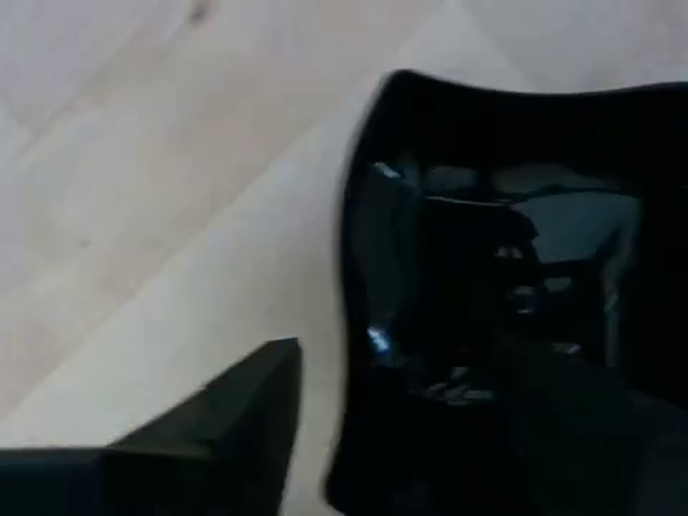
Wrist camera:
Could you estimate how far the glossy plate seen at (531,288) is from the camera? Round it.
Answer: about 10 centimetres
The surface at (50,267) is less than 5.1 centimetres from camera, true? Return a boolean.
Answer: false
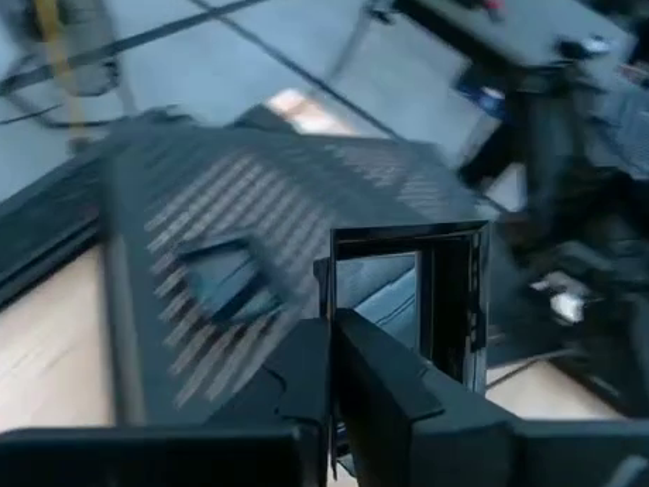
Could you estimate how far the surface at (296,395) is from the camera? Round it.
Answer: about 7 centimetres
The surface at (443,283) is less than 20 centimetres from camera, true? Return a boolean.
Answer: true
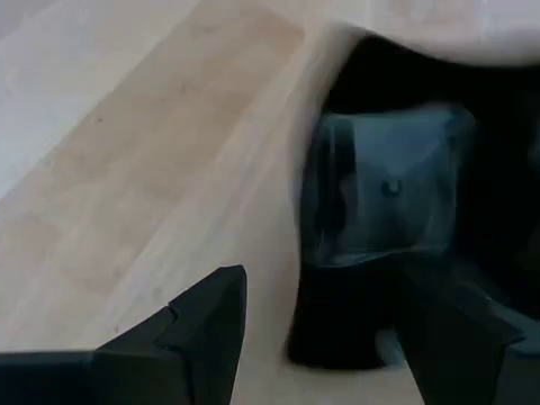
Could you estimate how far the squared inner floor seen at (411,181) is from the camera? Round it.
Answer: about 13 centimetres
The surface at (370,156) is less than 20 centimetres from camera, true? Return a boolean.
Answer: true
